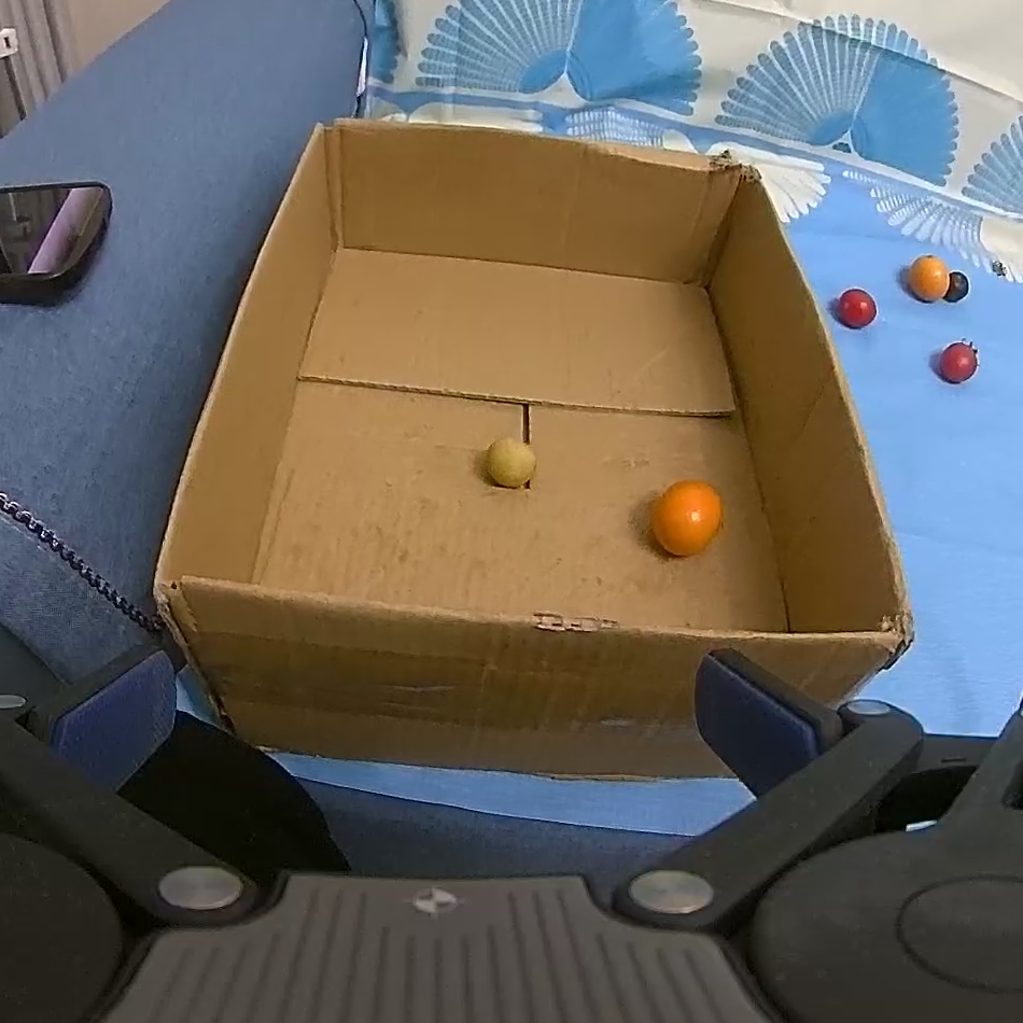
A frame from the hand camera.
Operator: how far away is the open cardboard box from the camera in this shot
(in inches) Just the number.
Robot: 15.8
Operator: Would you mind estimating how wide the orange fruit at (686, 518) is? (in inches) Just the number.
Robot: 1.5
Operator: In this image, which is closer: the small yellow-green fruit at (508, 461) or the blue sofa armrest?
Robot: blue sofa armrest
